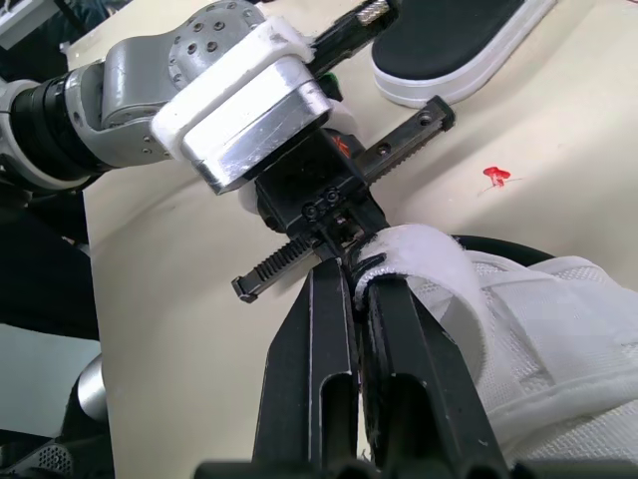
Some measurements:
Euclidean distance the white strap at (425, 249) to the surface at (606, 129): 17.4 cm
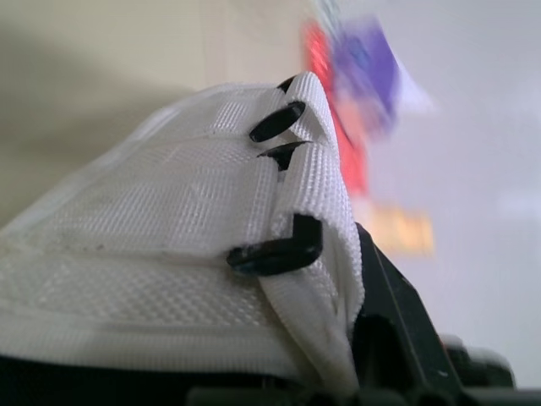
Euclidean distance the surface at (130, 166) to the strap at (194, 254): 4.4 cm
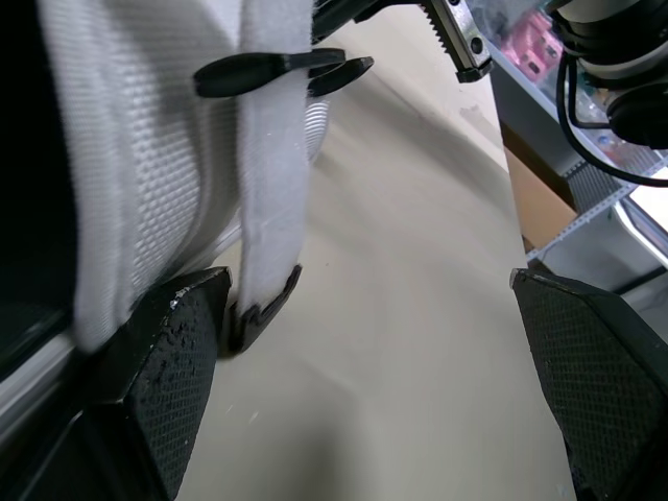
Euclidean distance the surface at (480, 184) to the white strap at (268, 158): 24.7 cm
